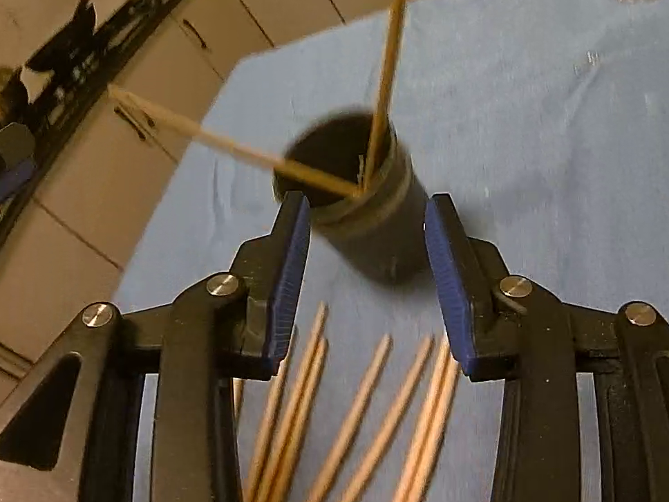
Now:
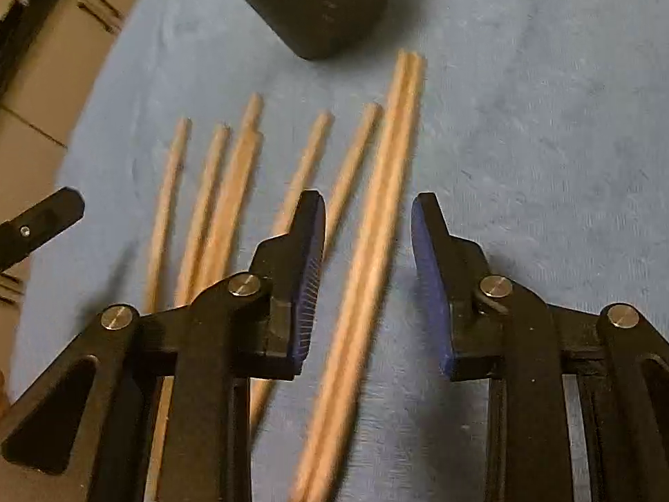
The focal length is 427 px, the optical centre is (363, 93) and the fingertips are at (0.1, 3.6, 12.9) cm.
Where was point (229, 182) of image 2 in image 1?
[299, 380]
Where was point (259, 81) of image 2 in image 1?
[324, 289]
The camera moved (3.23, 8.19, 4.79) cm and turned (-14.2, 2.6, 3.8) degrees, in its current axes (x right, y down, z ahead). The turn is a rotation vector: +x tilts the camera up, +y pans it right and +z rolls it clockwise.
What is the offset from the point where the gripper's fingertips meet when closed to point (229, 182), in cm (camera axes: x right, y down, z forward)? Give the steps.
Same point in image 1: (299, 380)
Lens distortion: large, but it mostly cancels out here
Corrected for the turn = (299, 380) rotated by (14.2, -2.6, -3.8) degrees = (302, 251)
Parallax in x = 302 - 229 = 73 px
Pixels from centre = 302 - 363 = -61 px
Depth = (focal length · move right - pixels from centre · move ahead) / parallax = (427 · 3.23 - (-61) · 4.79) / 73 = (1379.21 - (-292.19)) / 73 = 1671.4 / 73 = 22.9 cm
Right of the camera ≈ -7.5 cm
Down from the camera ≈ 5.0 cm
From the fingertips = (right, down, depth) - fingertips = (-7.5, 5.0, 22.9) - (0.1, 3.6, 12.9) = (-7.6, 1.4, 10.0) cm
If I closed now, would that point be between the fingertips? no
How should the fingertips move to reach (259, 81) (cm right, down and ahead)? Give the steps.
Same point in image 1: (324, 289)
Lens distortion: too large to triangulate
Depth ≈ 27.4 cm
Right of the camera = (x - centre x) · depth / focal length = (259 - 363) · 27.4 / 427 = -6.7 cm
Down from the camera = (y - centre y) · depth / focal length = (81 - 93) · 27.4 / 427 = -0.8 cm
From the fingertips = (right, down, depth) - fingertips = (-6.7, -0.8, 27.4) - (0.1, 3.6, 12.9) = (-6.8, -4.4, 14.5) cm
If I closed now, would that point be between the fingertips? no
